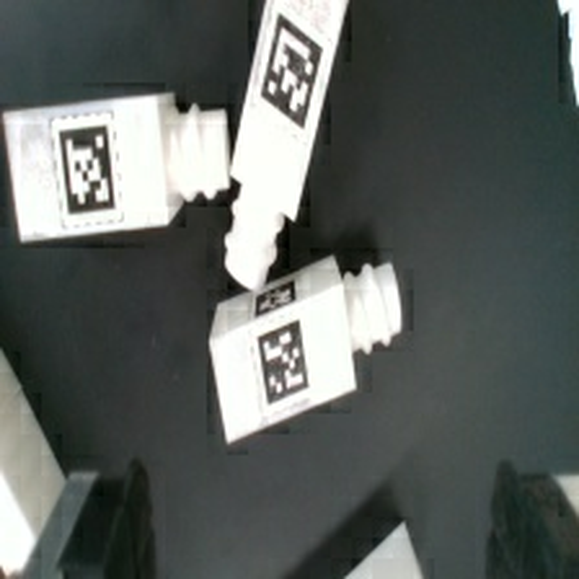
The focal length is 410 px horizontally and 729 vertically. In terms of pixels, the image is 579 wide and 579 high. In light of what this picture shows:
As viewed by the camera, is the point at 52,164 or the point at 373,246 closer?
the point at 52,164

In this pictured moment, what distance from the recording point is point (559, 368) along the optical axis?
0.743 feet

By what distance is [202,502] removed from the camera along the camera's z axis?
0.746ft

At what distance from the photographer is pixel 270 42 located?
6.55 inches

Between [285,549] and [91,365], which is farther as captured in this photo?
[285,549]

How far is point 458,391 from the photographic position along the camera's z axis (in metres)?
0.225

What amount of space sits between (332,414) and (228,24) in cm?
12.5

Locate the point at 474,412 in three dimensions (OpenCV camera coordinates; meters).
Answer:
(0.100, 0.040, 0.228)

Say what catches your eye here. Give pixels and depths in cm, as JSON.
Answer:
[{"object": "leg", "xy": [293, 342], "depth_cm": 18.7}, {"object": "black table", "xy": [453, 156], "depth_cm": 20.6}]

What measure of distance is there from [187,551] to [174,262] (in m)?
0.094

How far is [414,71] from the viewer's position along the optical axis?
0.651ft

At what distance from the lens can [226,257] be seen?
18.9 centimetres

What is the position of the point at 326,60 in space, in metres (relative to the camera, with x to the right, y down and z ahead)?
(0.014, -0.052, 0.168)

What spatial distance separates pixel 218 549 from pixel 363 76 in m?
0.164

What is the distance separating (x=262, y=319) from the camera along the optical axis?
18.5 centimetres

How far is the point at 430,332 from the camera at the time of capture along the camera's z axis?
219 mm

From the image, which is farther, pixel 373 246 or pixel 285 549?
pixel 285 549

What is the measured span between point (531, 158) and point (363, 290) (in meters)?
0.096
